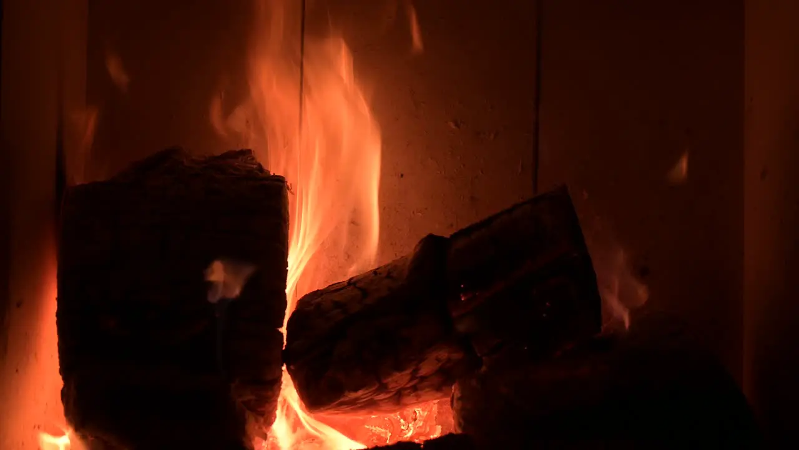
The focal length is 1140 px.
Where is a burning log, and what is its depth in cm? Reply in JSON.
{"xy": [444, 312], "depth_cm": 82.2}
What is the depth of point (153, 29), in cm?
105.3
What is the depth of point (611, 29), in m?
1.020
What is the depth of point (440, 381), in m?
0.853
